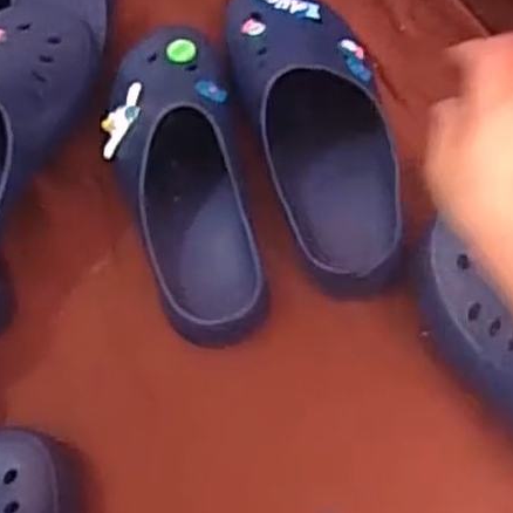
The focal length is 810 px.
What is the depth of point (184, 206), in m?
0.617
